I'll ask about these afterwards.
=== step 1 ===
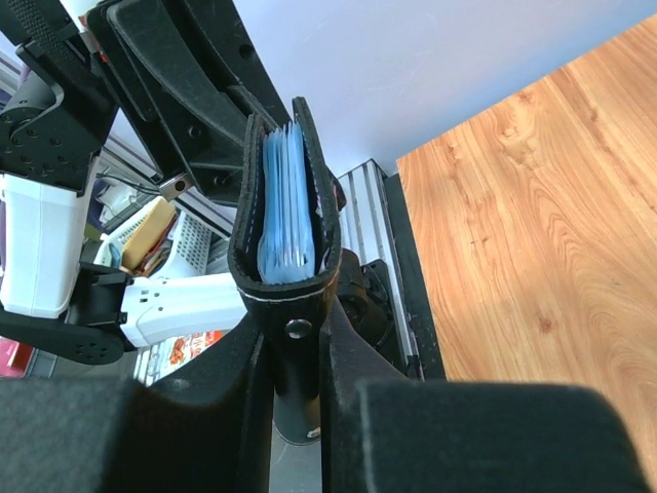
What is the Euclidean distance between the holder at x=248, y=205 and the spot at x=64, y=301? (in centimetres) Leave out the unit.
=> 39.7
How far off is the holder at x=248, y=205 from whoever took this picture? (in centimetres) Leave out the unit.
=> 10.6
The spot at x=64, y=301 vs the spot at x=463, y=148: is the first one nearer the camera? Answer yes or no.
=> yes
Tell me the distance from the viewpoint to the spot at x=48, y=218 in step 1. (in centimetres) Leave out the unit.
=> 34.4
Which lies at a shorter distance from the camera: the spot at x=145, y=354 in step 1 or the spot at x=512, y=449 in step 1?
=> spot at x=512, y=449 in step 1
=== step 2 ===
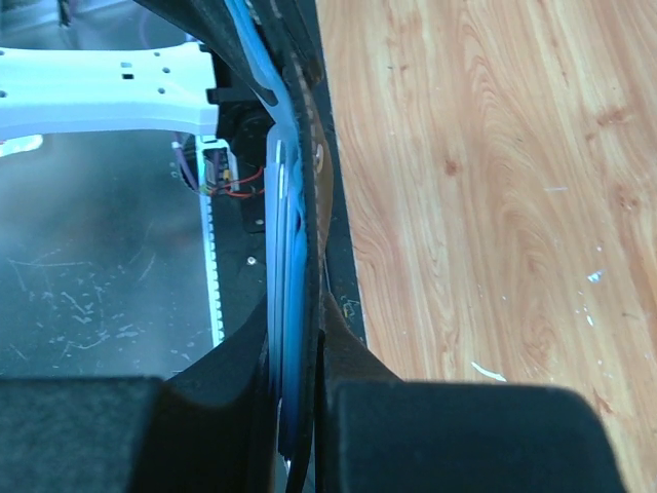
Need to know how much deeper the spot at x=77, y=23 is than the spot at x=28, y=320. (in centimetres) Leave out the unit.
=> 7.8
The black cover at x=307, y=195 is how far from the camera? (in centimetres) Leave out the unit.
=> 8.5
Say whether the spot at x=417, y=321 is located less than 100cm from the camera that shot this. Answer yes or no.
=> yes
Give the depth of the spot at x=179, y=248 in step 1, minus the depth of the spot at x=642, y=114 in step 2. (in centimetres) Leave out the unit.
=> 36.8
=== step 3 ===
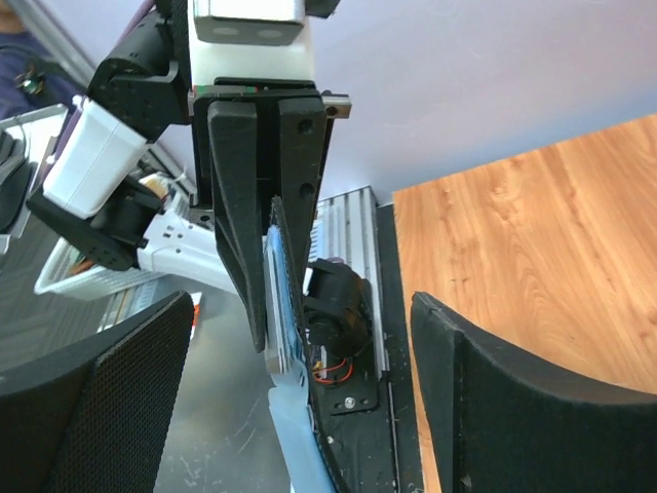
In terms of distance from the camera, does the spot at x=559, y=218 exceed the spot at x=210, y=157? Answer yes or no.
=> yes
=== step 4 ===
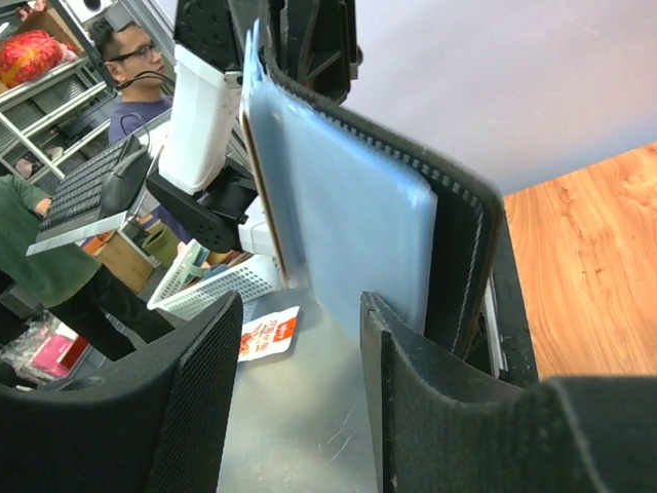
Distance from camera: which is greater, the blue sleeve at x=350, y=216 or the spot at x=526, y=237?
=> spot at x=526, y=237
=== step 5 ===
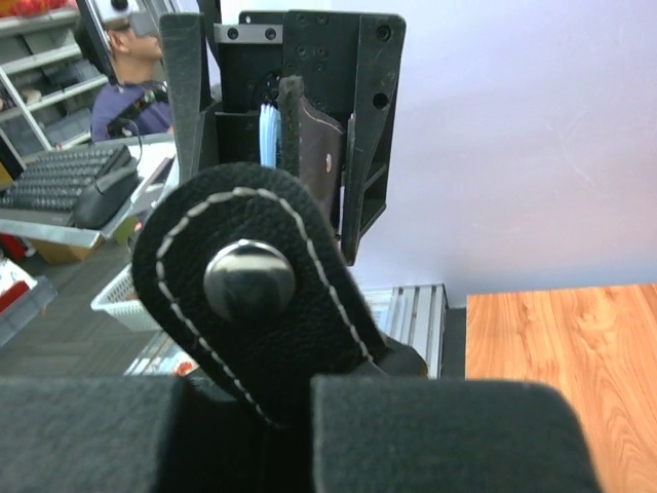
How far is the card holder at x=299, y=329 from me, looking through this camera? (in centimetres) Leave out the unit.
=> 6.6
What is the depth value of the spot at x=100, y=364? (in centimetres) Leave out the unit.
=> 237.1
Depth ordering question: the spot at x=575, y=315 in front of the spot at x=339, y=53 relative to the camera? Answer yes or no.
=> no
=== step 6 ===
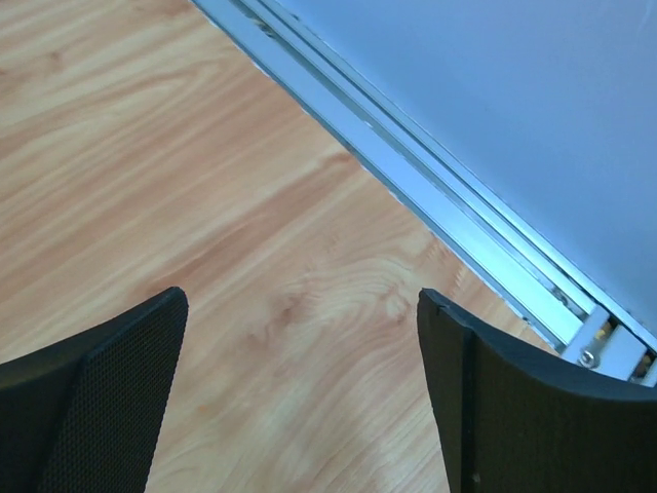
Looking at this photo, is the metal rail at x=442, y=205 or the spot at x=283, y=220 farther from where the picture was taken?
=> metal rail at x=442, y=205
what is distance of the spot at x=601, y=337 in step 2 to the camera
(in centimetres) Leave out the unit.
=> 41.3
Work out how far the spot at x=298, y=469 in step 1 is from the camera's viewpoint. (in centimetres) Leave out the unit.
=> 53.6
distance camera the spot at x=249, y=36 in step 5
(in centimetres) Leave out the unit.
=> 22.3
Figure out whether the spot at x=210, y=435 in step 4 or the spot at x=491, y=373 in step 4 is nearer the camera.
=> spot at x=210, y=435 in step 4
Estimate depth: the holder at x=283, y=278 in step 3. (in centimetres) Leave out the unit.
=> 19.8
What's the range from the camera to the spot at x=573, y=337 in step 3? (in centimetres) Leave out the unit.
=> 50.6
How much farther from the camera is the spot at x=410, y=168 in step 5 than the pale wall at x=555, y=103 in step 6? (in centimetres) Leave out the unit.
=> 41.0
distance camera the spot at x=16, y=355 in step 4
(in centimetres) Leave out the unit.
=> 311.7
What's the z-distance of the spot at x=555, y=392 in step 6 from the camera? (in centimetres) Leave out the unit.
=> 6.6
